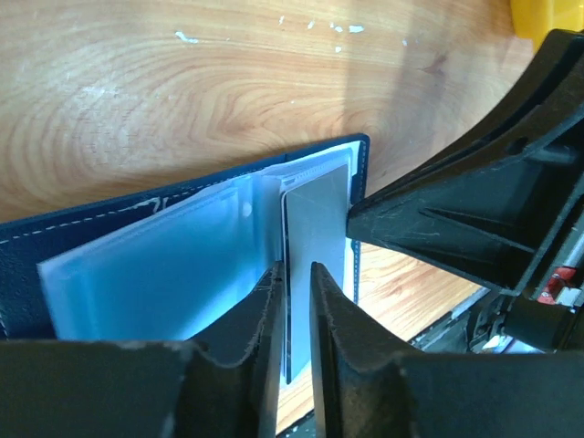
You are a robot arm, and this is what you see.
farther item, the surface at <338, 233> vs the surface at <570, 371>:
The surface at <338, 233>
distance from camera to the surface at <190, 264>:
13.7 centimetres
depth at the surface at <575, 87>:
13.3 centimetres
closest to lens, the surface at <131, 262> or the surface at <551, 161>:
The surface at <131, 262>
